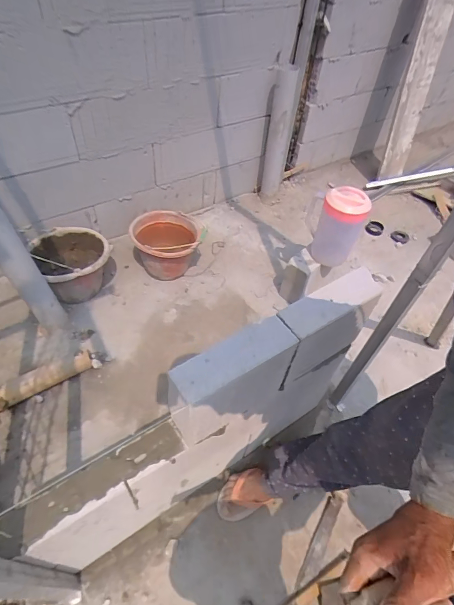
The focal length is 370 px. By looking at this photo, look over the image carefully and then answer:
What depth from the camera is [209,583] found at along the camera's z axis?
0.938m

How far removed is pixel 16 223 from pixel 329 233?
1.214 metres

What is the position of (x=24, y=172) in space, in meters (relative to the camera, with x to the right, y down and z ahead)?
(-0.733, -0.471, 1.334)

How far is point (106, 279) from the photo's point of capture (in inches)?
62.53

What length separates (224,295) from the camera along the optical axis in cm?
159.1

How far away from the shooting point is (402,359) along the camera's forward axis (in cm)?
151.4

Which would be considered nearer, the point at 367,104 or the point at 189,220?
the point at 189,220

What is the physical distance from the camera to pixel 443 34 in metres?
1.891

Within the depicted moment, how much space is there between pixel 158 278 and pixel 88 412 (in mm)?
656

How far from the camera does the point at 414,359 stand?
1491mm

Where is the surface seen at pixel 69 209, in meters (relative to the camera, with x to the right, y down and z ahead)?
(-0.658, -0.386, 1.540)

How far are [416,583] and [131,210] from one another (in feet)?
5.515

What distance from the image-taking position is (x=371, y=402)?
127.6 cm

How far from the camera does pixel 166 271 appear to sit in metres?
1.599

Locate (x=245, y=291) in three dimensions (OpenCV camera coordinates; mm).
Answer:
(83, -48, 1627)

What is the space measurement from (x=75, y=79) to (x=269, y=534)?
1.496 meters

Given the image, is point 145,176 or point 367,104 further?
point 367,104

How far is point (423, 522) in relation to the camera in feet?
1.179

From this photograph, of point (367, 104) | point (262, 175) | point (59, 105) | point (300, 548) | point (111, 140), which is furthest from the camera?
point (367, 104)

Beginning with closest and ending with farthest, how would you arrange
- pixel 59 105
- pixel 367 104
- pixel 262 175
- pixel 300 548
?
pixel 300 548, pixel 59 105, pixel 262 175, pixel 367 104

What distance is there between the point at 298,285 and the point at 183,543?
3.149 ft

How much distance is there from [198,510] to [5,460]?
1.948ft

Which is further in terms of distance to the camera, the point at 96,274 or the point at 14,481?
the point at 96,274
